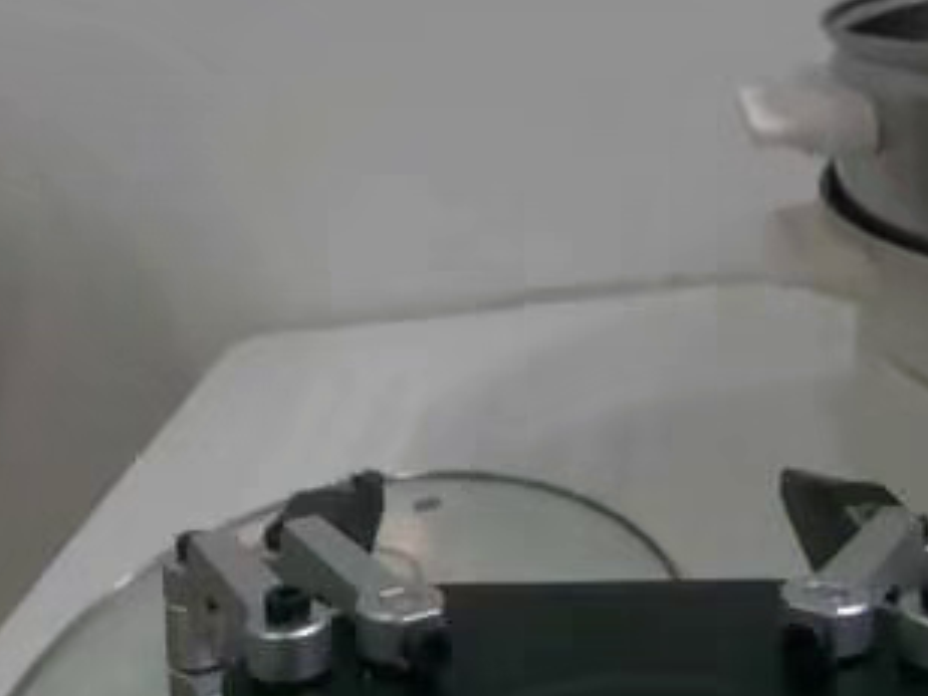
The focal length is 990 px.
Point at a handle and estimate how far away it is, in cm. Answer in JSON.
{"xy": [808, 112], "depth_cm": 37.0}
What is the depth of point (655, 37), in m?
0.684
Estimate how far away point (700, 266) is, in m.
0.739
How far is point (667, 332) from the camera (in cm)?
66.9
